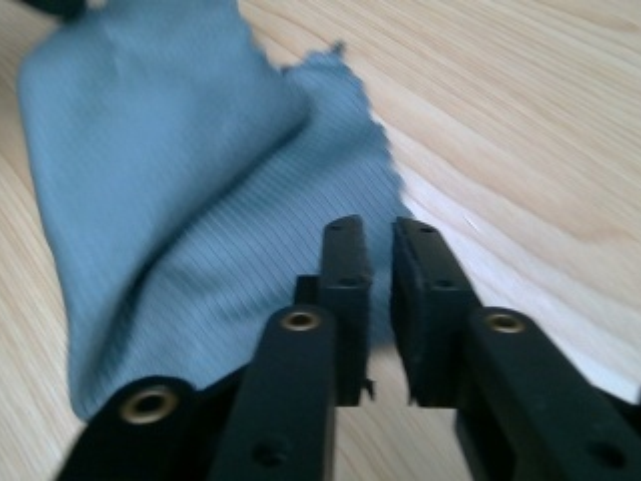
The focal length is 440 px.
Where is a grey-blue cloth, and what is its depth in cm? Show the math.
Position in the image: (205, 153)
Edge pixels: (42, 219), (389, 159)
Size in pixels = √((389 − 42)² + (219 − 159)²) = 352 px
Actual size ≈ 11.7 cm
Distance = focal length × actual size / size in pixels = 440 × 11.7 / 352 = 14.6 cm
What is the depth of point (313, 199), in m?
0.147
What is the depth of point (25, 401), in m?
0.135
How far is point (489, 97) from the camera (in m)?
0.180
